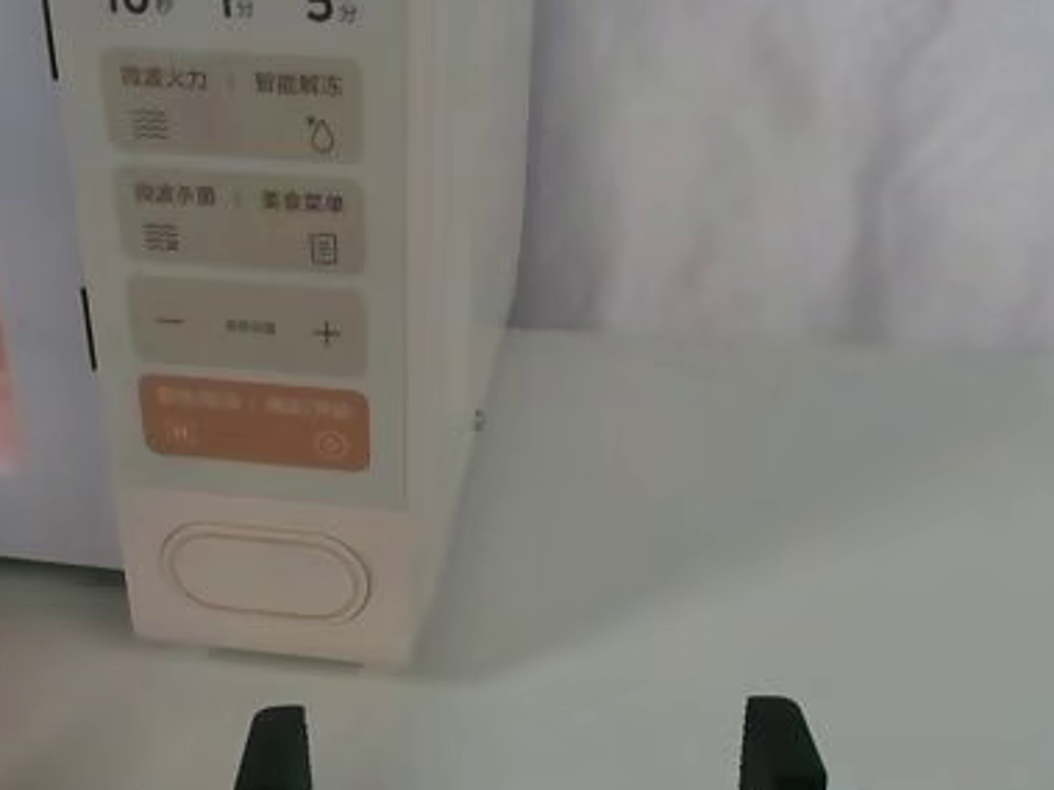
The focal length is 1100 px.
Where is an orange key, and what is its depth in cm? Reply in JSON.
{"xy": [254, 429], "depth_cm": 27.3}
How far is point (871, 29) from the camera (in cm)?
54.8
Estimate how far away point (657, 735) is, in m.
0.30
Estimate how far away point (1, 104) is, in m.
0.25
